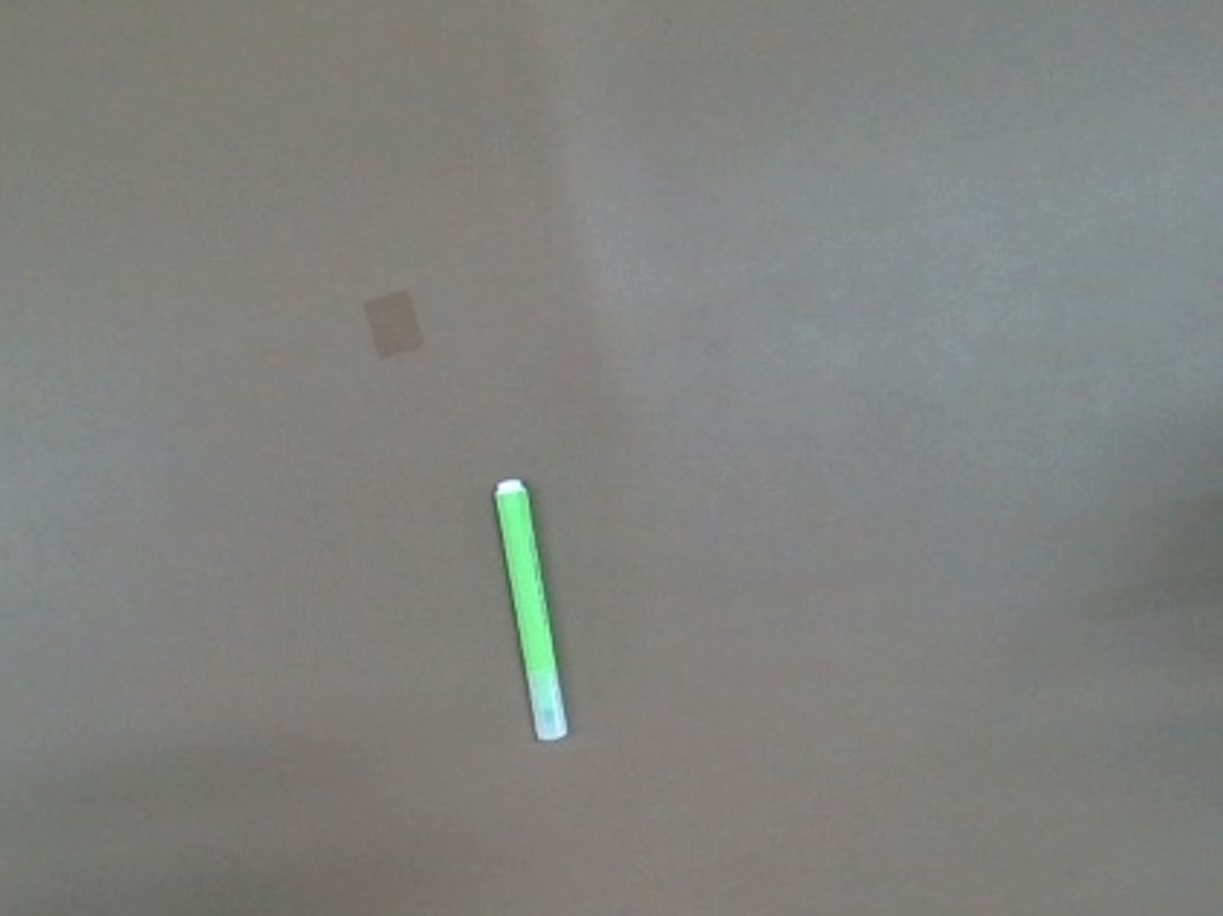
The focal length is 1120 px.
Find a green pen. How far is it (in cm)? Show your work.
Location: (513, 498)
Opposite edges: (509, 480), (553, 739)
Size in the image = sqrt((553 - 509)^2 + (739 - 480)^2) = 263 px
Physical size ≈ 13.4 cm
Distance = focal length * physical size / size in the image = 1120 * 13.4 / 263 = 57.1 cm
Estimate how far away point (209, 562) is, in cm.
57.9
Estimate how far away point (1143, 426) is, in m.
0.55
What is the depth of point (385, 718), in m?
0.58
